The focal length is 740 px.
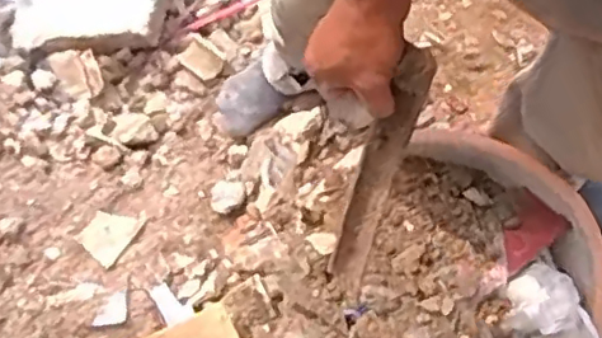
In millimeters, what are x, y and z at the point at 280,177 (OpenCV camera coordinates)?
(-29, 12, 1152)

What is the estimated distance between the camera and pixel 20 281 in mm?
1100

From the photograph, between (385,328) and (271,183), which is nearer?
(385,328)

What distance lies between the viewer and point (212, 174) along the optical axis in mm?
1195

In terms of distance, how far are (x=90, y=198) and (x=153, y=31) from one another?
275 mm

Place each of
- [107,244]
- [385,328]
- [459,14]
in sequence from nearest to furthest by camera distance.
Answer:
[385,328]
[107,244]
[459,14]

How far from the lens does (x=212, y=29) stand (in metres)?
1.245

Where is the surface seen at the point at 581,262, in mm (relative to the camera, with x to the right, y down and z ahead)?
(383, 128, 983)

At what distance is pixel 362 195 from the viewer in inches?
27.15

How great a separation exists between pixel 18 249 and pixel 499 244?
679mm

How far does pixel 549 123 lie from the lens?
2.922 feet

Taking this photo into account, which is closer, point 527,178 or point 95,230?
point 527,178

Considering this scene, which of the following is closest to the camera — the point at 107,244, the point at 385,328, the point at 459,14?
the point at 385,328

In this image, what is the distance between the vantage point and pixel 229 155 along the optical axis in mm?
1182

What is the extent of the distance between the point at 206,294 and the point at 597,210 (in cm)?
58.9

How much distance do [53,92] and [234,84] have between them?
10.70 inches

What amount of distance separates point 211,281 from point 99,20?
43.4cm

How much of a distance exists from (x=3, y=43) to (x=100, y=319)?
435mm

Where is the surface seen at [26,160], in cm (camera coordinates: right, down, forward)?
(-39.4, -1.2, 113.1)

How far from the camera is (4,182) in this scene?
3.669 feet

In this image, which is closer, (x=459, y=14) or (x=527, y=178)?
(x=527, y=178)

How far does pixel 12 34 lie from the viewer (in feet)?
3.826

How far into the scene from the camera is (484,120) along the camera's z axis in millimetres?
1192
